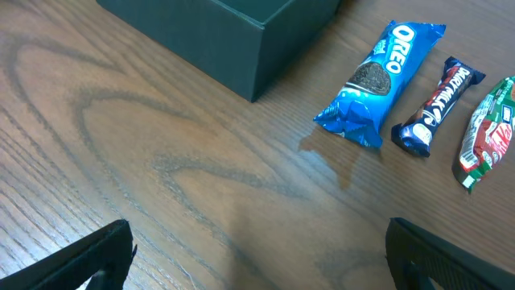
**Is the green-and-red packet at (488,133) less than 18 in from where the fingers end? Reply YES or NO.**
YES

**How would you describe where the blue Oreo pack at (352,117) is, relative to the fingers, on all three gripper axes (inches)?**
3.0 in right / 0.2 in up / 4.9 in forward

